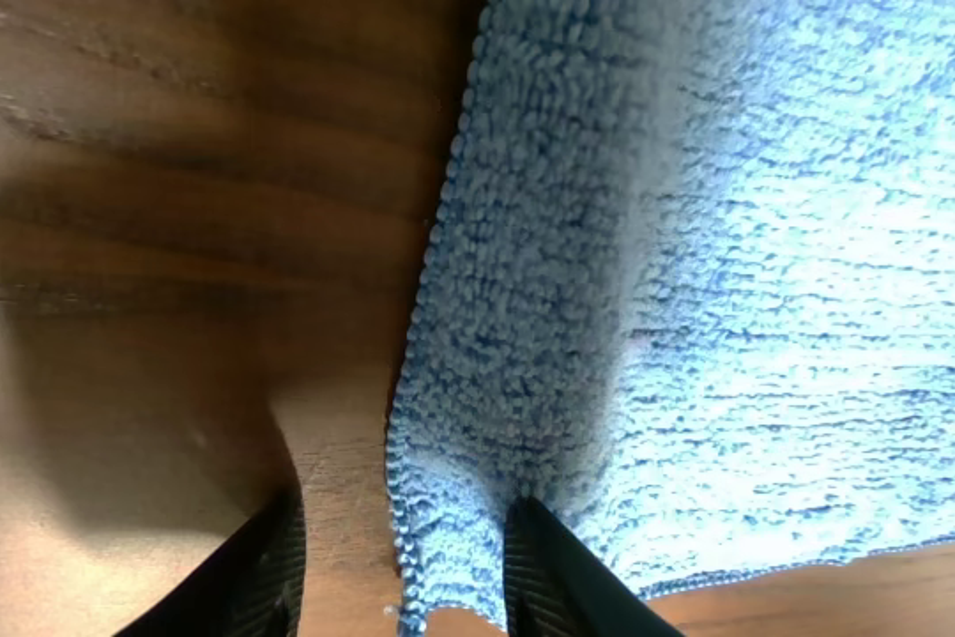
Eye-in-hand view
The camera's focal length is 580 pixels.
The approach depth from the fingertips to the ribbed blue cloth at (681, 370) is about 2 cm.
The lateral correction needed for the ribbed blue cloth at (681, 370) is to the right.
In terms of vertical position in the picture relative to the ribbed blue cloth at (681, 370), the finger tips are further down.
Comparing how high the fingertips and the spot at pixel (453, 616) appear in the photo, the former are higher.
